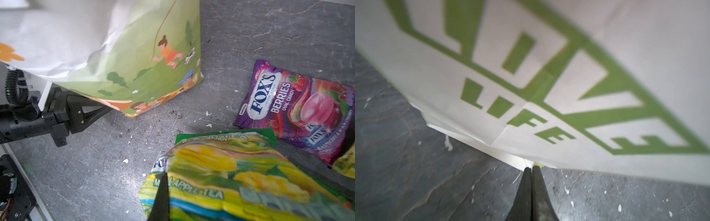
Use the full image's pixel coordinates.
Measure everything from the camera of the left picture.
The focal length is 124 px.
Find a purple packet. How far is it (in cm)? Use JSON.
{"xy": [299, 107], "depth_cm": 20.3}
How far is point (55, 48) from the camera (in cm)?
7.5
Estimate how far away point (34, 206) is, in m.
0.30
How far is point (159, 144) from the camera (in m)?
0.27
